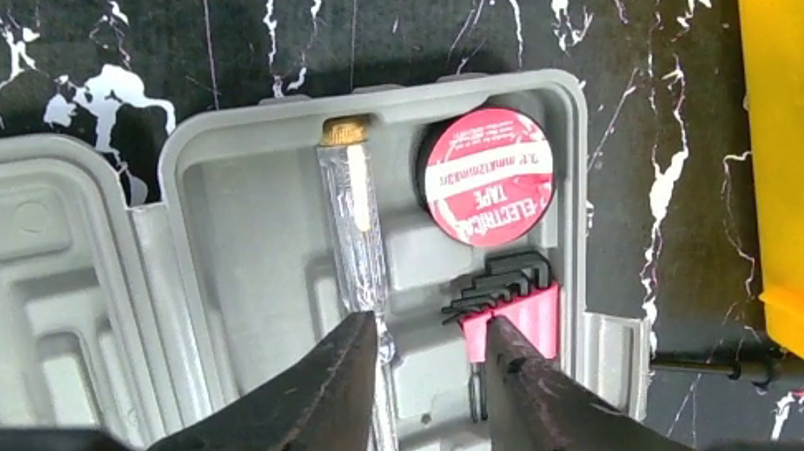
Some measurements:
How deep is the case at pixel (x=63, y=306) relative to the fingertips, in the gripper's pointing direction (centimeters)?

1.0 centimeters

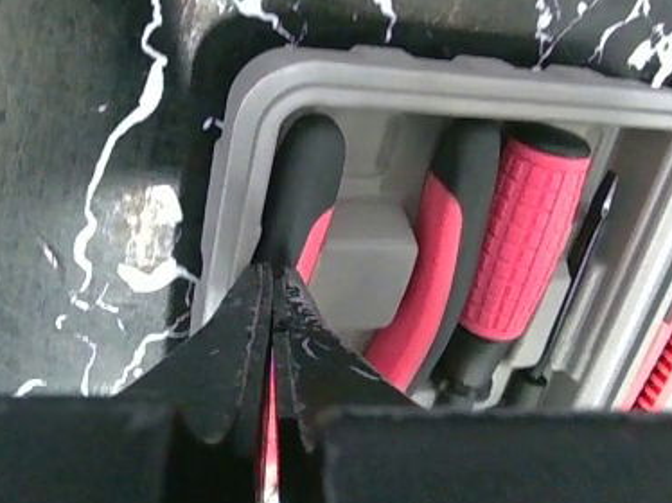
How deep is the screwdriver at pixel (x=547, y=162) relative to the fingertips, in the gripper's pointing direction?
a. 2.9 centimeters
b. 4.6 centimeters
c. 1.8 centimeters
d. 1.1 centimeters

a

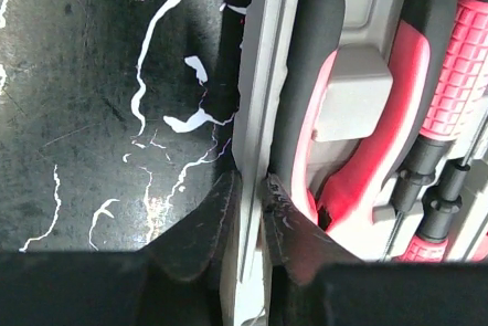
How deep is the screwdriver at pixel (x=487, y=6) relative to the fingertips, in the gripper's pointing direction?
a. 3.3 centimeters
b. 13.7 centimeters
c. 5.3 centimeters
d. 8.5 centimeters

a

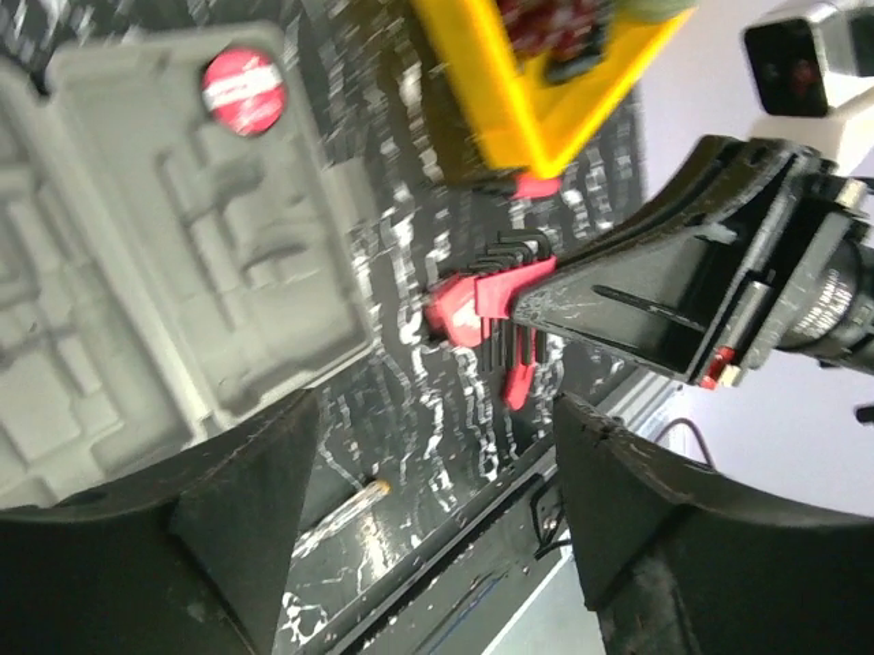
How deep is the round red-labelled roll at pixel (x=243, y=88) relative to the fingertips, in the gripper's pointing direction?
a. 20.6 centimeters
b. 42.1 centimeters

a

